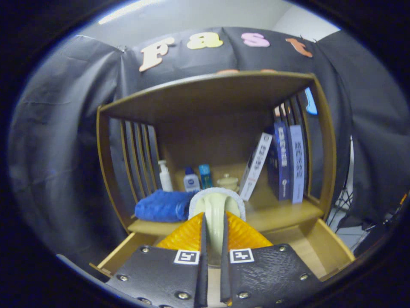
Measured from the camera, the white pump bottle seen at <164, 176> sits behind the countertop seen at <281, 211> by twenty-three centimetres.
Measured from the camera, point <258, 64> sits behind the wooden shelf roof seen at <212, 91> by twenty-nine centimetres.
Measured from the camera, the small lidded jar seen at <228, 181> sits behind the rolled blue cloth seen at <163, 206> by fifteen centimetres.
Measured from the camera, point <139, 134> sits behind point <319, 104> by twenty-seven centimetres.
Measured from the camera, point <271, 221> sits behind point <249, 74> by five centimetres.
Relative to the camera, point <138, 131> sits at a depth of forty-seven centimetres.
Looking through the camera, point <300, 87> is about twenty-six centimetres away.
